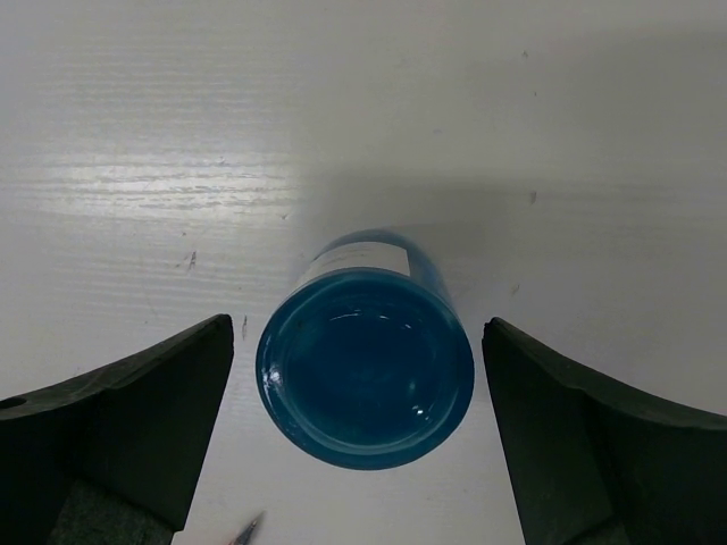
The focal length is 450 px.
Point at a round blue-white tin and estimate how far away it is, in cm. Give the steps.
Pixel: (364, 366)
Opposite edges: (292, 295), (439, 443)
Size in the image = √((439 - 292)² + (443 - 295)²) = 209 px
Actual size ≈ 6.4 cm
Depth = focal length × actual size / size in the image = 450 × 6.4 / 209 = 13.8 cm
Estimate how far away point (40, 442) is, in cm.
6.4
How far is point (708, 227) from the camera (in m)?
0.18
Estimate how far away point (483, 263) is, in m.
0.19
